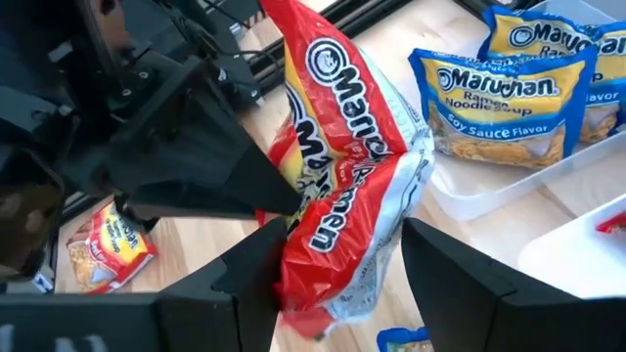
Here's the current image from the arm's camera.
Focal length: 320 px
<question>Distance of the surface at column 544, row 266 relative to the surface at column 579, row 42 in centimetres?</question>
<answer>approx. 18.8 centimeters</answer>
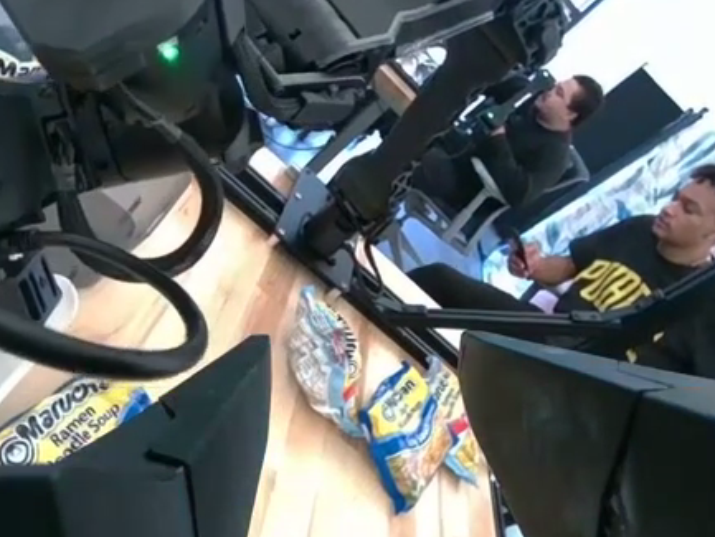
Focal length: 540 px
<question>Distance of the surface at column 545, row 481 relative to the surface at column 613, row 52 in centimetres?</question>
<answer>approx. 392.7 centimeters</answer>
